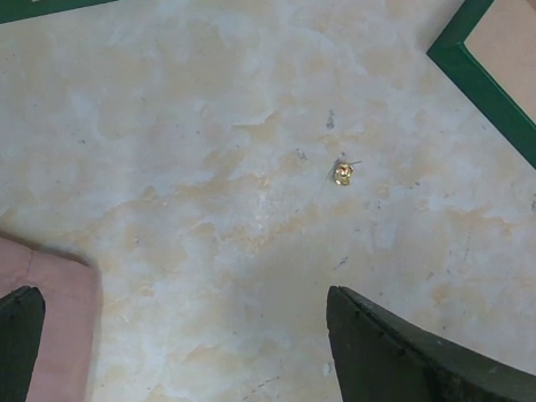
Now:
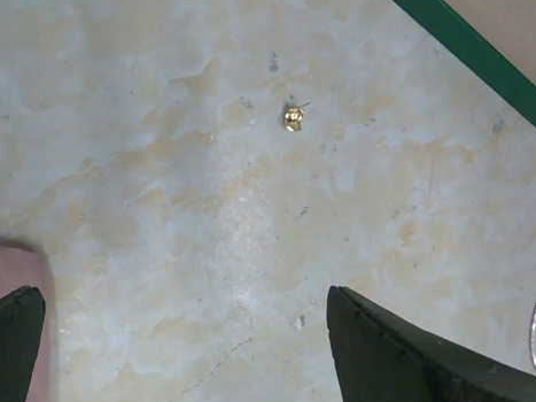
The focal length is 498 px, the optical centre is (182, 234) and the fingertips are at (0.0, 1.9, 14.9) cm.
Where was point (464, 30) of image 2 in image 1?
[512, 110]
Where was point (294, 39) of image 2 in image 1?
[351, 101]
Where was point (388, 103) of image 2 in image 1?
[433, 170]
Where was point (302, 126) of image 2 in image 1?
[350, 181]
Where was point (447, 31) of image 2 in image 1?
[494, 108]
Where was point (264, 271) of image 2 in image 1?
[299, 314]
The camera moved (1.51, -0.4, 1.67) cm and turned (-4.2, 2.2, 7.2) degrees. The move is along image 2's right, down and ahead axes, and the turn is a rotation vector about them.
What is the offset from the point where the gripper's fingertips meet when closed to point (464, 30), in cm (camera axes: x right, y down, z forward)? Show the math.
Match in image 1: (512, 110)
Lens distortion: small
Corrected for the turn = (512, 110) rotated by (4.2, -2.2, -7.2) degrees = (472, 34)
Shift in x = 472 − 464 = 8 px, too small to triangulate
Estimated depth ≈ 26.2 cm
Right of the camera ≈ 15.0 cm
Down from the camera ≈ -10.9 cm
Offset = (right, down, depth) − fingertips = (15.0, -10.9, 26.2) − (0.0, 1.9, 14.9) = (15.0, -12.8, 11.3) cm
Between the fingers? no
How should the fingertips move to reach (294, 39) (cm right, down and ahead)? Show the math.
Match in image 1: (351, 101)
Lens distortion: small, but the point shifts too little to triangulate reliably
Estimated depth ≈ 25.8 cm
Right of the camera = (x − centre x) × depth ÷ focal length = (294 − 182) × 25.8 ÷ 498 = 5.8 cm
Down from the camera = (y − centre y) × depth ÷ focal length = (39 − 234) × 25.8 ÷ 498 = -10.1 cm
Offset = (right, down, depth) − fingertips = (5.8, -10.1, 25.8) − (0.0, 1.9, 14.9) = (5.8, -12.0, 10.9) cm
Between the fingers? no
